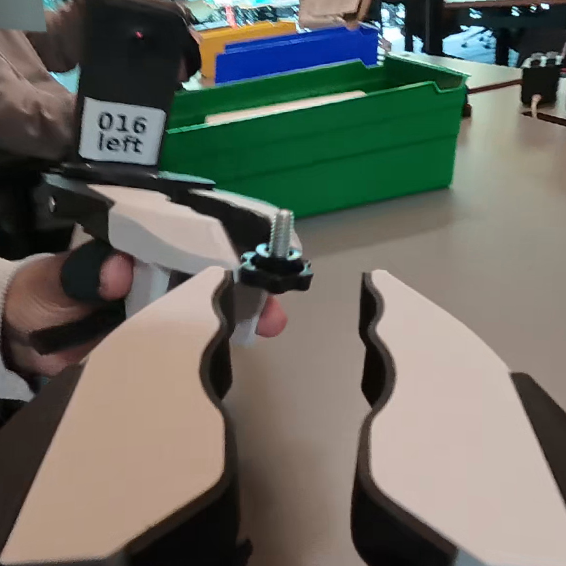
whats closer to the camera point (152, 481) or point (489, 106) I'd say point (152, 481).
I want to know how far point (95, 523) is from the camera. Looks like 6.7 cm.
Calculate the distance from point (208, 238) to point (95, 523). approx 10.6 cm
